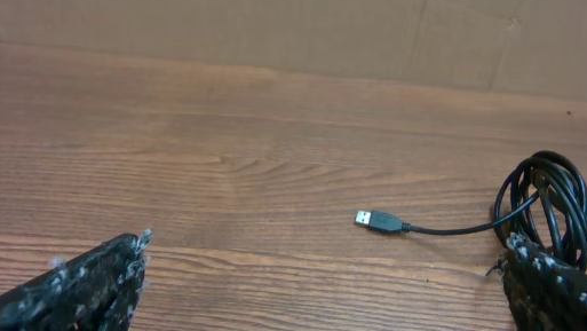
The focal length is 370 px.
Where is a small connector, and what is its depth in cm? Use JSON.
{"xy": [382, 222], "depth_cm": 32.8}
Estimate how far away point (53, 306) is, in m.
0.065
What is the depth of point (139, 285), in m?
0.095
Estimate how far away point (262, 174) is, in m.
0.381
